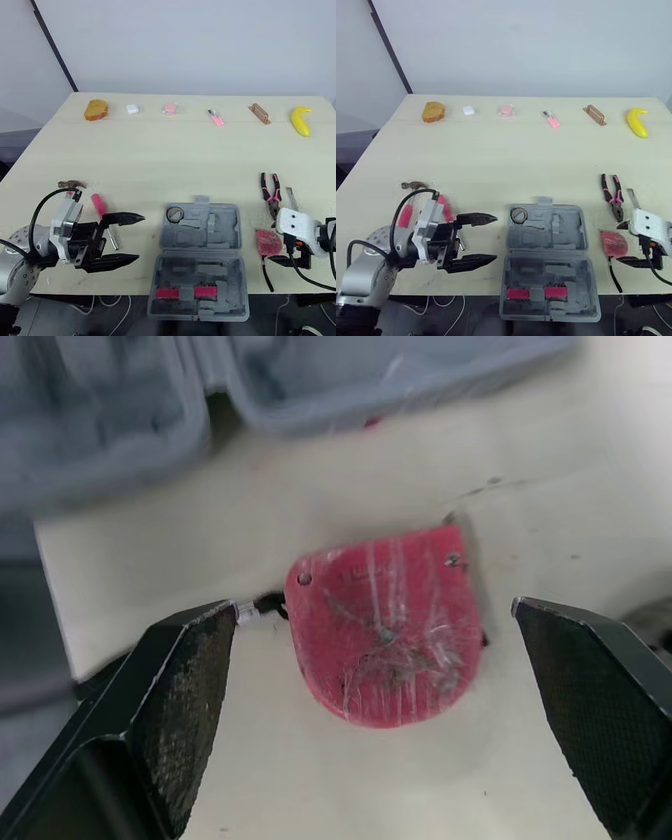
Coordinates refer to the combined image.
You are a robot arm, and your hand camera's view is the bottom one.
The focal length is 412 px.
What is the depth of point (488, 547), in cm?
14.6
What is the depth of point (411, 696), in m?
0.112
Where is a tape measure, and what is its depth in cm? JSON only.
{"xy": [389, 625], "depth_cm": 11.5}
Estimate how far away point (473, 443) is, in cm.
14.3
